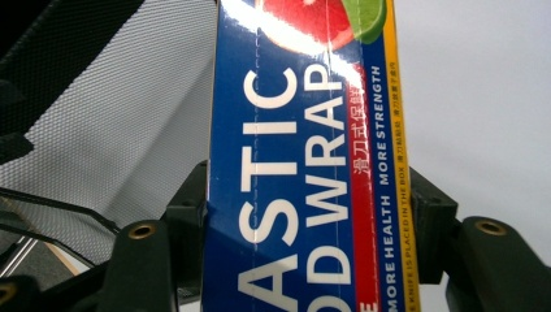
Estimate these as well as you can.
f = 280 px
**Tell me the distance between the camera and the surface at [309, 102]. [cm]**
8.1 cm.

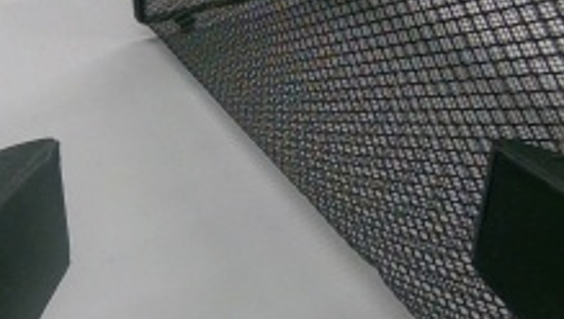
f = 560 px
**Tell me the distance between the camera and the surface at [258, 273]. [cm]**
20.4 cm.

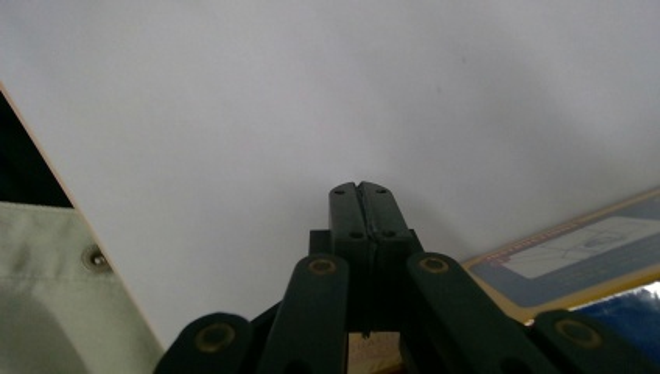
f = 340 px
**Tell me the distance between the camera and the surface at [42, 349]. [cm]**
20.1 cm.

